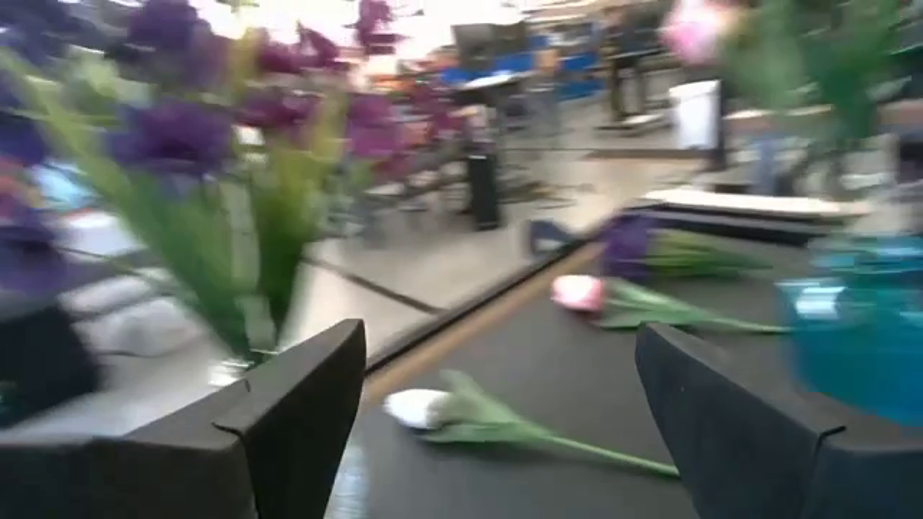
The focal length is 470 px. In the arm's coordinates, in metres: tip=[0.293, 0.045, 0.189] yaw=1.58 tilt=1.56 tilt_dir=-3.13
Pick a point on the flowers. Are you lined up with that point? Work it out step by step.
Flowers: at (496, 418)
Going straight down, the gripper lands: below the image
Error right in the image: about -0.017 m
Error up in the image: about 0.206 m
Image right, in the arm's axes = (cos(yaw), sin(yaw)) = (cos(1.58), sin(1.58)) = (-0.009, 1.000)
Image up, in the arm's axes = (-sin(yaw), cos(yaw)) = (-1.000, -0.009)
Move = error right * image right + error up * image up = -0.017 * (-0.009, 1.000) + 0.206 * (-1.000, -0.009) = (-0.206, -0.019) m
New position = tip + move = (0.293, 0.045) + (-0.206, -0.019) = (0.087, 0.026) m
Length of the move = sqrt((-0.206)^2 + (-0.019)^2) = 0.207 m
Lined up (within 0.02 m)? 0.207 >= 0.02, so no
